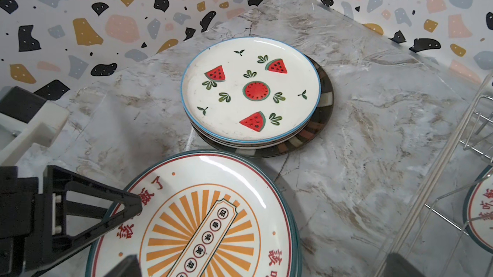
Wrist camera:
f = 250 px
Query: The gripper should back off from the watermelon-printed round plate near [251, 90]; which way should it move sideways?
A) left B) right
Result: B
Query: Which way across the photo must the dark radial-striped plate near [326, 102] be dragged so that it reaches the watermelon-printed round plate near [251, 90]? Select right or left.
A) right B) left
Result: B
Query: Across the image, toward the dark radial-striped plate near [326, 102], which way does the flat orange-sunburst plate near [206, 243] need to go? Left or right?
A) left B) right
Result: B
